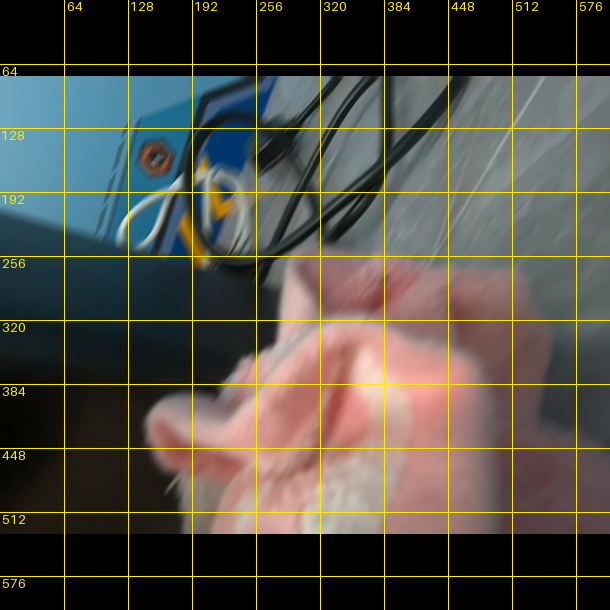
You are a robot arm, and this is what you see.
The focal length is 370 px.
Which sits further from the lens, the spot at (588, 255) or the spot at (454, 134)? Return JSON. {"estimate": "spot at (454, 134)"}
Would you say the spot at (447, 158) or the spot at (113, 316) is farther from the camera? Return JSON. {"estimate": "spot at (447, 158)"}
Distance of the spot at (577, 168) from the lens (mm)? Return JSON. {"estimate_mm": 123}
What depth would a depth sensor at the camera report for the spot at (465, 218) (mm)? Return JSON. {"estimate_mm": 160}
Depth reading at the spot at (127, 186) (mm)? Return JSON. {"estimate_mm": 513}
